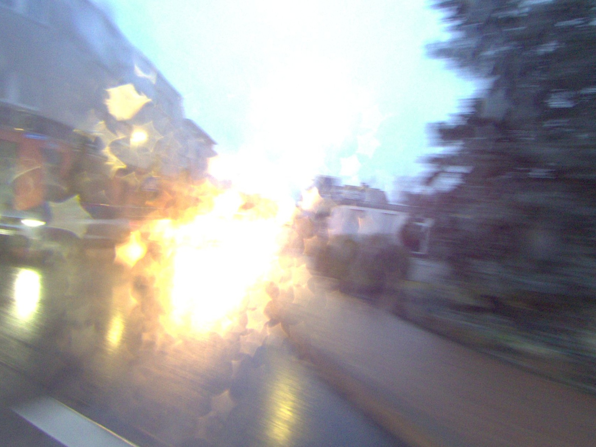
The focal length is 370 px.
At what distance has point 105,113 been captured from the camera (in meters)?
21.5

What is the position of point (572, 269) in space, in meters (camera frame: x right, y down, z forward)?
(4.25, 0.68, 5.47)

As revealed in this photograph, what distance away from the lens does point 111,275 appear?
7929 millimetres

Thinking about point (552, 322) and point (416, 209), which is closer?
point (552, 322)

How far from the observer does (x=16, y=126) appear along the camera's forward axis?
14153mm

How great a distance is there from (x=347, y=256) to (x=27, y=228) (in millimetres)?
7681

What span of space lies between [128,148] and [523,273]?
2425 cm

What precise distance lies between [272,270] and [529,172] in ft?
25.4

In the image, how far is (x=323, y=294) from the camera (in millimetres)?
7981

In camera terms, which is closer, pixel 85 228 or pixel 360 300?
pixel 360 300

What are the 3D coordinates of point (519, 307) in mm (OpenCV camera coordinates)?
(3825, 1388, 6129)

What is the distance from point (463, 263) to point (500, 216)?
236 centimetres

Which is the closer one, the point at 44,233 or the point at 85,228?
the point at 44,233

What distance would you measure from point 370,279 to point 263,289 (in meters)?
2.55

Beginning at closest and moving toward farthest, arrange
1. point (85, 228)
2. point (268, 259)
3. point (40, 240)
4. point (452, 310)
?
point (452, 310), point (40, 240), point (85, 228), point (268, 259)

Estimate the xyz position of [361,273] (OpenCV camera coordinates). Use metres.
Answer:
(1.55, 1.15, 8.76)

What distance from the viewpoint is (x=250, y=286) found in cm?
903

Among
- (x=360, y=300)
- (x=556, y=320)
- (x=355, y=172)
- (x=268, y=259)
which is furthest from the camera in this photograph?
(x=268, y=259)

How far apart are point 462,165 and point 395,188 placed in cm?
152

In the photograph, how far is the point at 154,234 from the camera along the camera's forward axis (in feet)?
68.1

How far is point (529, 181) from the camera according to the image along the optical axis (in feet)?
20.4

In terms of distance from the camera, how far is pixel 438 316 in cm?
729

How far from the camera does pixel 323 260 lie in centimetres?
1205
